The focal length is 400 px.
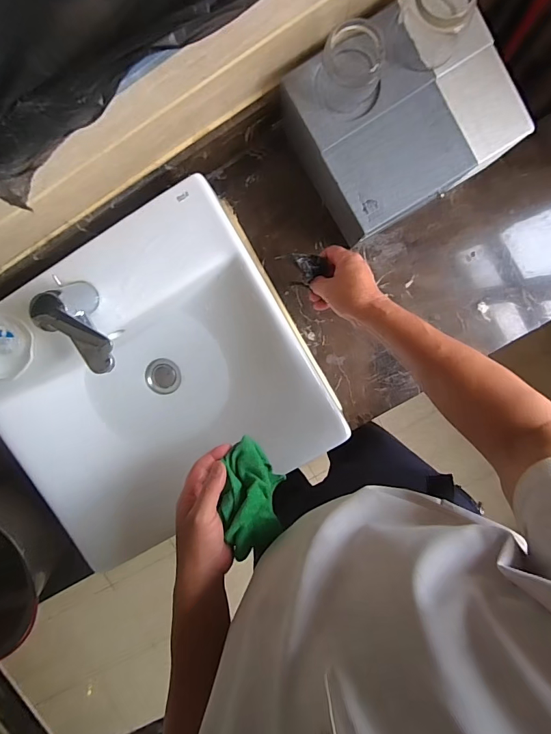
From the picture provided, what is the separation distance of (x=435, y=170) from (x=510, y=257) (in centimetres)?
24.0

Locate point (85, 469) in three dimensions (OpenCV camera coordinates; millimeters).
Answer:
(-311, 167, 652)

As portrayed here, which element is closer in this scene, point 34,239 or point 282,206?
point 34,239

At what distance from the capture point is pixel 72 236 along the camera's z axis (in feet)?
1.950

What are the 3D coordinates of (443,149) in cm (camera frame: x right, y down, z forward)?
(21.4, -27.8, 50.8)

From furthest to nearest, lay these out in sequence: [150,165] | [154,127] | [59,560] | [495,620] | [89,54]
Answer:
[59,560]
[150,165]
[154,127]
[89,54]
[495,620]

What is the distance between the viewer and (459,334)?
67.8 centimetres

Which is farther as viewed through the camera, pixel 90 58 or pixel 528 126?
pixel 528 126

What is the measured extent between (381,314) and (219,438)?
1.098 ft

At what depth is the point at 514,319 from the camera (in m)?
0.676

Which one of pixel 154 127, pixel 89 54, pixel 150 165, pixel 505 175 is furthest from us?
pixel 505 175

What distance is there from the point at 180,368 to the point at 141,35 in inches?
17.73

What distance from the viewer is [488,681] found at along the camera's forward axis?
0.203 m

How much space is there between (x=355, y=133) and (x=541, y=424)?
413mm

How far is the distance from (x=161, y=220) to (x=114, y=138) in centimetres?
11.0

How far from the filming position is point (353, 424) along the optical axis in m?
0.707

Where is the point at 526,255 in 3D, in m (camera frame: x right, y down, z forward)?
(0.412, -0.183, 0.656)

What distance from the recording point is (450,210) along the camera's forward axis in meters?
0.649

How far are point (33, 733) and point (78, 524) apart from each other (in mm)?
2097

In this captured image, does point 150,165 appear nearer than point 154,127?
No

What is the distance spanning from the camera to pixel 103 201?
22.54 inches

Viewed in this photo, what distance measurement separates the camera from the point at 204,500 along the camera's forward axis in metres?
0.449

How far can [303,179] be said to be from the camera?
65.3cm
